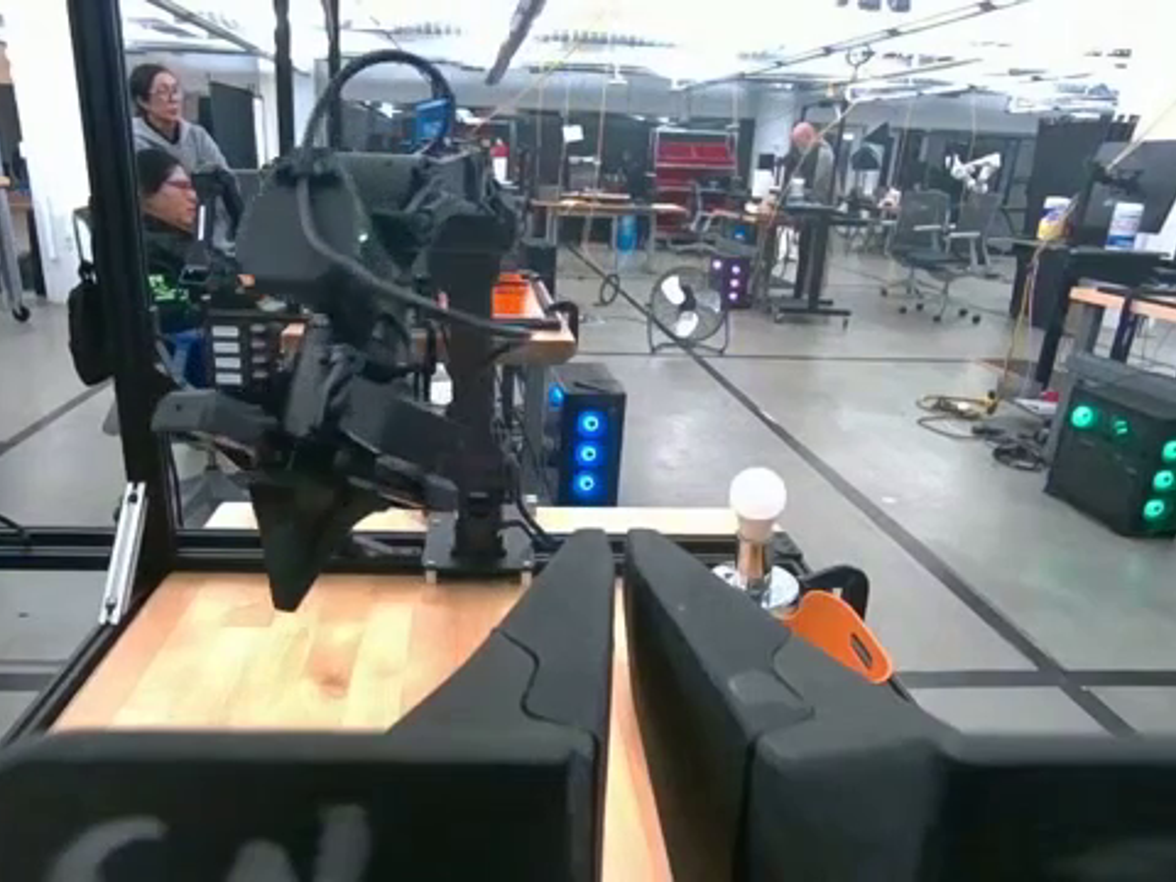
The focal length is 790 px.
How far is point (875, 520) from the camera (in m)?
3.234
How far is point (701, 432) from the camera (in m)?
4.158
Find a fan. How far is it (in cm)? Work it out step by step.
Position in the image: (684, 302)
Endpoints: (650, 309), (723, 309)
Size in the image = 723 - 650 = 73 px
Actual size ≈ 54.2 cm
Depth = focal length × actual size / size in the image = 790 × 54.2 / 73 = 586.5 cm
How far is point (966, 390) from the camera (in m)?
5.019
